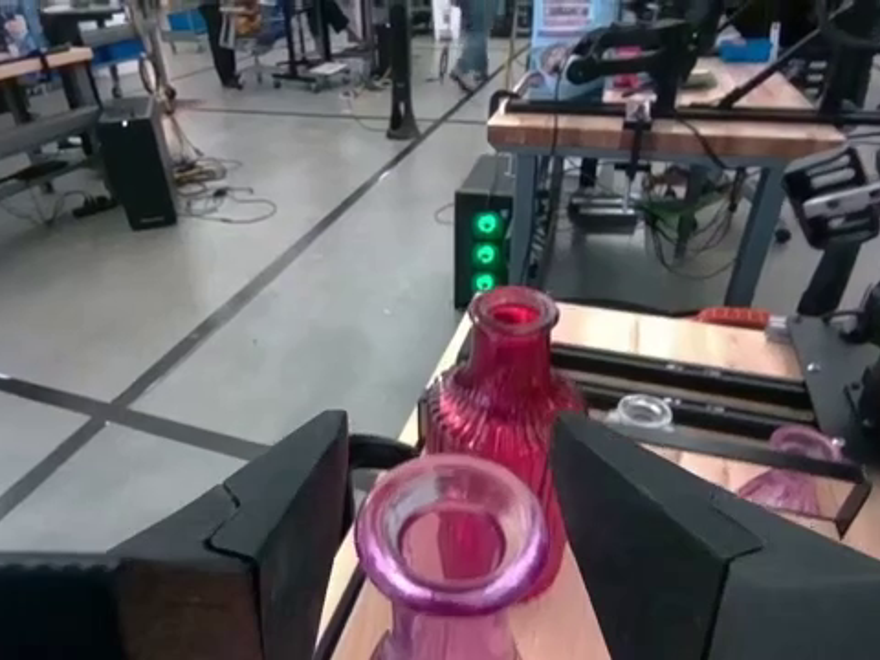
**Question:** In the image, does the gripper appear to the left of the red vase at pixel (495, 400)?
**Answer:** yep

**Question:** compared to the red vase at pixel (495, 400), is the pink vase at pixel (450, 494) closer to or farther from the camera?
**Answer:** closer

